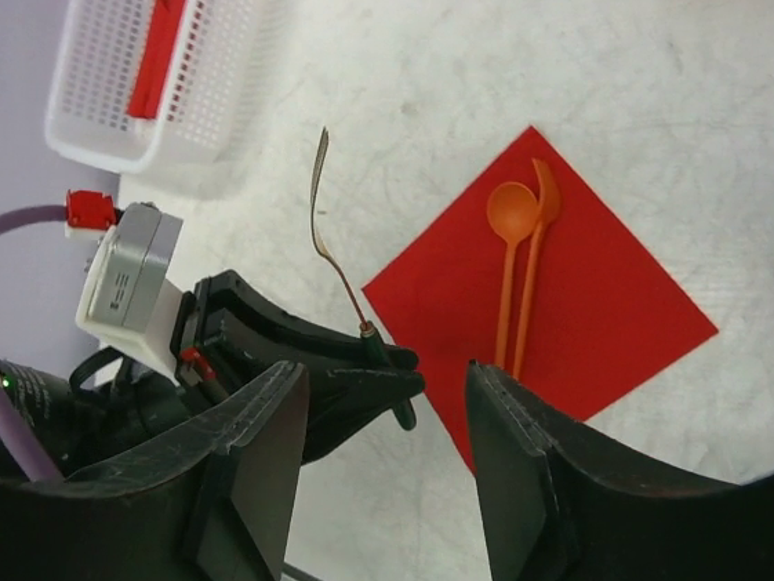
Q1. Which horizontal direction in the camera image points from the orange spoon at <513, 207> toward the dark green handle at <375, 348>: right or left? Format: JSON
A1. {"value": "left"}

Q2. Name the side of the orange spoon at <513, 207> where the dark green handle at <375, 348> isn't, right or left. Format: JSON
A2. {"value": "right"}

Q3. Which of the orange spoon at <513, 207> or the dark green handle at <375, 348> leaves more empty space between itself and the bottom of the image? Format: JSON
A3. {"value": "the orange spoon"}

